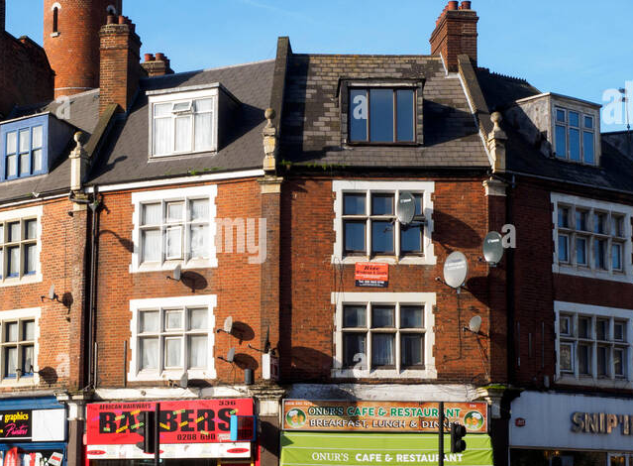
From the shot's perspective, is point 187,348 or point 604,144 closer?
point 187,348

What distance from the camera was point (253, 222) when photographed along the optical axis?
33.0 m

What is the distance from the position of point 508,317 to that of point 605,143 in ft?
29.8

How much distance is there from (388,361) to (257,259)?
4528 millimetres

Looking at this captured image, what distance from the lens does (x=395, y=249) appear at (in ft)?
108

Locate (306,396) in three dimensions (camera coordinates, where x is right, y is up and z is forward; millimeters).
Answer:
(-266, -4376, 31972)

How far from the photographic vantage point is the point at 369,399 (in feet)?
105

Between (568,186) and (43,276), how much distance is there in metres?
15.6

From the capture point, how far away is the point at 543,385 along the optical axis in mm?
33425

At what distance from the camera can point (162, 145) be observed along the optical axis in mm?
35006

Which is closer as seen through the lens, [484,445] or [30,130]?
[484,445]

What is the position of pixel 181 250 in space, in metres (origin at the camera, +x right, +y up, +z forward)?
(-3.83, -0.49, 33.77)

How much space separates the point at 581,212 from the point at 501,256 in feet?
13.9

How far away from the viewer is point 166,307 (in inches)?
1316

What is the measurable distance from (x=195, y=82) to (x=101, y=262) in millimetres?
7727

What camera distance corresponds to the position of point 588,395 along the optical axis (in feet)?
113

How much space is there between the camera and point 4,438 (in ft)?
114

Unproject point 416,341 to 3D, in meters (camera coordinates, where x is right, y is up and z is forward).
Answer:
(2.70, -2.94, 32.57)

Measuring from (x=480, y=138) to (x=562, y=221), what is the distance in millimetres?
3508

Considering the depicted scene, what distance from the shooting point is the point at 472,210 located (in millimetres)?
33171

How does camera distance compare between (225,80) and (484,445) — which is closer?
(484,445)
